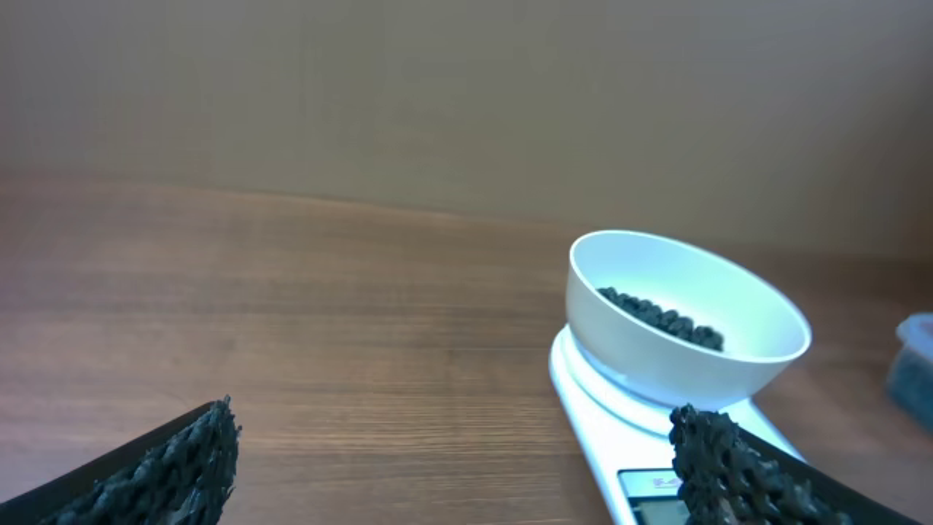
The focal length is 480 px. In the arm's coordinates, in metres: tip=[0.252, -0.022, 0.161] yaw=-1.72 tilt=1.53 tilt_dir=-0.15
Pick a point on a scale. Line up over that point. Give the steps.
Scale: at (620, 423)
Spot straight below the gripper: below the image
Error right in the image ~ 0.127 m
Error up in the image ~ 0.157 m
Image right, in the arm's axes = (cos(yaw), sin(yaw)) = (cos(-1.72), sin(-1.72)) = (-0.149, -0.989)
Image up, in the arm's axes = (-sin(yaw), cos(yaw)) = (0.989, -0.149)
Move = error right * image right + error up * image up = 0.127 * (-0.149, -0.989) + 0.157 * (0.989, -0.149) = (0.136, -0.149) m
Goal = tip + move = (0.252, -0.022) + (0.136, -0.149) = (0.388, -0.171) m
Distance to move = sqrt(0.136**2 + (-0.149)**2) = 0.202 m
Lined up before moving (within 0.02 m)? 0.202 >= 0.02, so no
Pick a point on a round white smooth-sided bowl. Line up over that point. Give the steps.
Round white smooth-sided bowl: at (656, 269)
Spot straight below the gripper: below the image
Error right in the image ~ 0.183 m
Error up in the image ~ 0.295 m
Image right, in the arm's axes = (cos(yaw), sin(yaw)) = (cos(-1.72), sin(-1.72)) = (-0.149, -0.989)
Image up, in the arm's axes = (-sin(yaw), cos(yaw)) = (0.989, -0.149)
Move = error right * image right + error up * image up = 0.183 * (-0.149, -0.989) + 0.295 * (0.989, -0.149) = (0.264, -0.225) m
Goal = tip + move = (0.252, -0.022) + (0.264, -0.225) = (0.516, -0.247) m
Distance to move = sqrt(0.264**2 + (-0.225)**2) = 0.347 m
Lined up before moving (within 0.02 m)? 0.347 >= 0.02, so no
